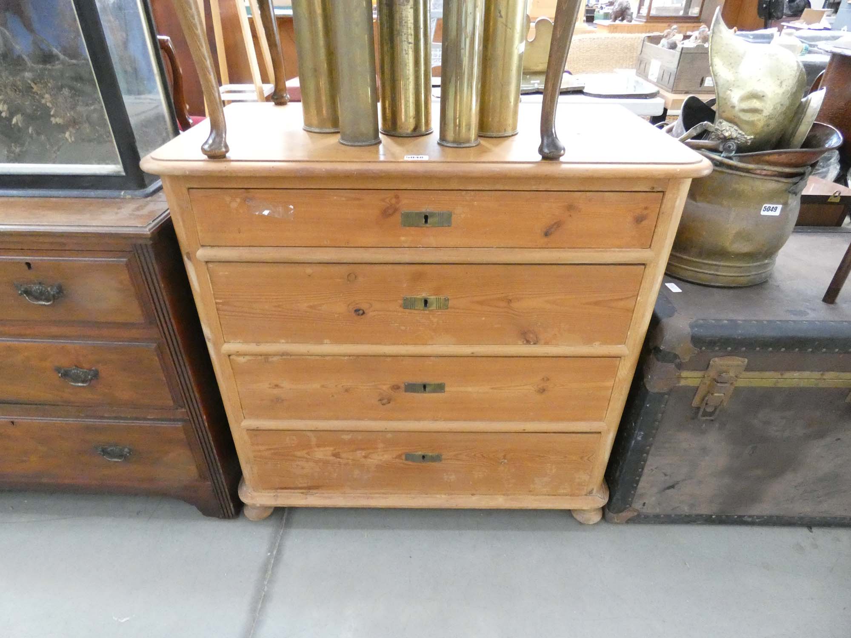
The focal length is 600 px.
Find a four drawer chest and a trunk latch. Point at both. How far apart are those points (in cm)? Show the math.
Four drawer chest: at (427, 303), depth ≈ 110.1 cm
Trunk latch: at (717, 385), depth ≈ 118.4 cm
Gap across the image ≈ 59.9 cm
Depth gap = 118.4 - 110.1 = 8.3 cm
Distance = √(gap across the image² + depth gap²) = √(59.9² + 8.3²) = 60.5 cm
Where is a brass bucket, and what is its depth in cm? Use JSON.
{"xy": [735, 224], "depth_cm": 119.3}
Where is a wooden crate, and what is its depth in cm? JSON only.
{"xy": [675, 66], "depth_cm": 229.0}
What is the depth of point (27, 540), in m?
1.394
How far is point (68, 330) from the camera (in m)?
1.162
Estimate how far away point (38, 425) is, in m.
1.294
